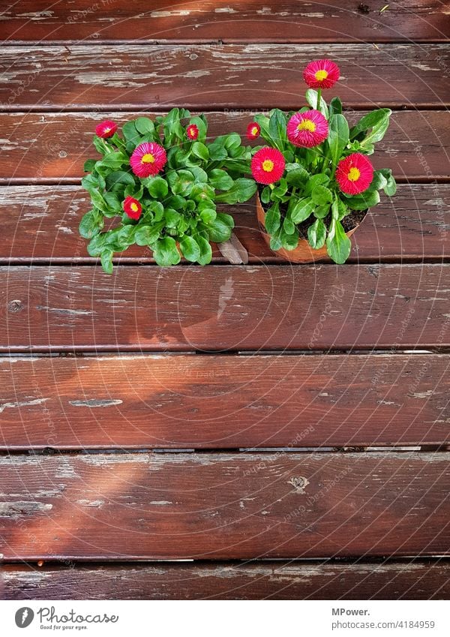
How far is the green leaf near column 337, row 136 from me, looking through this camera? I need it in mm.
~761 mm

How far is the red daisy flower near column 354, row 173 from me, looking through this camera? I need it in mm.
~732 mm

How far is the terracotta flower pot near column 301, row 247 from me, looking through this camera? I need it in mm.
~851 mm

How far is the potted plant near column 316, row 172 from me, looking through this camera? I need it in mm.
~794 mm

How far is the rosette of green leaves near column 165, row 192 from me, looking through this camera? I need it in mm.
~793 mm

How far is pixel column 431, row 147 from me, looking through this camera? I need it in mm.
~934 mm

